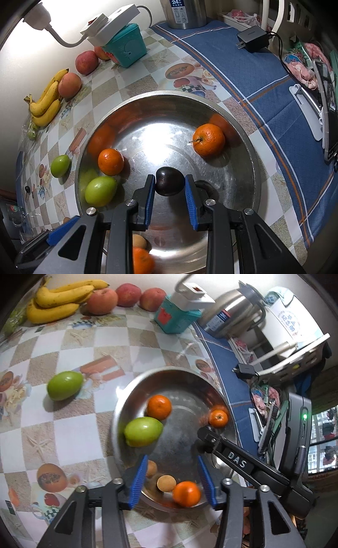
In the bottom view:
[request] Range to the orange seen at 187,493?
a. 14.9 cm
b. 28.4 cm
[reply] a. 14.9 cm
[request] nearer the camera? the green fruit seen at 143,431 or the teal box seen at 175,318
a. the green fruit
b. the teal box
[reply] a. the green fruit
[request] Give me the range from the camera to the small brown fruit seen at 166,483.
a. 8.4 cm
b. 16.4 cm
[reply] b. 16.4 cm
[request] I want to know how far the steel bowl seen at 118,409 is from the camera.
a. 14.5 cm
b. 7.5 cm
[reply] a. 14.5 cm
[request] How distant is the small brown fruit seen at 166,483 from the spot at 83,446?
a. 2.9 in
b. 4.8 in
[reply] b. 4.8 in
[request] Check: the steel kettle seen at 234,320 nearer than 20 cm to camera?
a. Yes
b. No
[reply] b. No
